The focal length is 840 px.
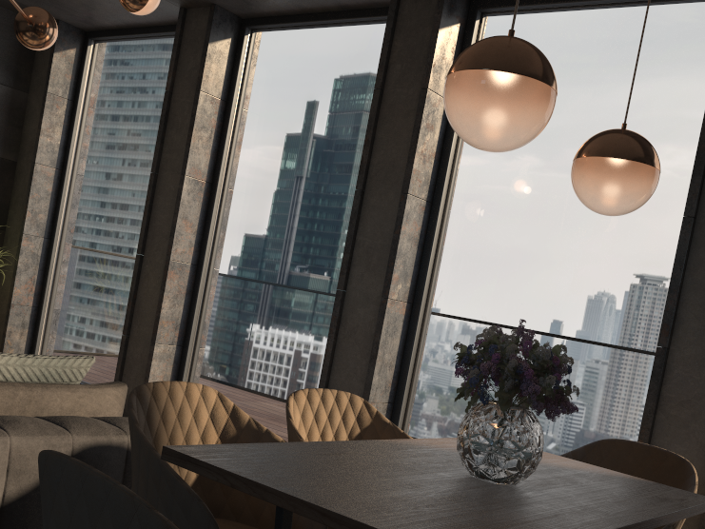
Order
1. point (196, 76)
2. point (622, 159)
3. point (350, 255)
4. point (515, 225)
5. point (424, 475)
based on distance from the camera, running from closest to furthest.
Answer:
point (424, 475) < point (622, 159) < point (515, 225) < point (350, 255) < point (196, 76)

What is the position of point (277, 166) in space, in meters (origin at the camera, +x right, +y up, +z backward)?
(-0.52, 0.67, -5.86)

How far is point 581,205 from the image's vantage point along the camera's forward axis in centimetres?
447

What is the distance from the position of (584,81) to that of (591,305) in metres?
1.21

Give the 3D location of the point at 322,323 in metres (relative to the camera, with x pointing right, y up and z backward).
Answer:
(-0.20, -0.38, -5.41)

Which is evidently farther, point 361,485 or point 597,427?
point 597,427

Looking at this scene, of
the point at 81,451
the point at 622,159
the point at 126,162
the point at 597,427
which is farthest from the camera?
the point at 126,162

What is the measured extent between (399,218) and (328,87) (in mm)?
1328

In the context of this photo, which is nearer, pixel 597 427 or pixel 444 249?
pixel 597 427

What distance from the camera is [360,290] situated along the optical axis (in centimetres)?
493

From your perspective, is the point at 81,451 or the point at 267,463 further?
the point at 81,451

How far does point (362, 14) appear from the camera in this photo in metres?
5.53

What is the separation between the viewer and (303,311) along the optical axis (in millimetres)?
5521

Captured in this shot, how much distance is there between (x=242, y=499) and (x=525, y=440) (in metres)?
0.86

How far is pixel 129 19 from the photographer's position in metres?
6.81

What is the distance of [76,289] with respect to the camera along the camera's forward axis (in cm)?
707

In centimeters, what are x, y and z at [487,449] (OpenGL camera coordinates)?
(32, -44, -198)

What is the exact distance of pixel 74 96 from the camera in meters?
7.38

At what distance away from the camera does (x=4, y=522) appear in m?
2.41

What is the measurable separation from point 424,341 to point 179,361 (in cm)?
208

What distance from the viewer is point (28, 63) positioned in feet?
24.2

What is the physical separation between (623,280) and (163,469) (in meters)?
2.99

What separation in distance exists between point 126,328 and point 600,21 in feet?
12.4
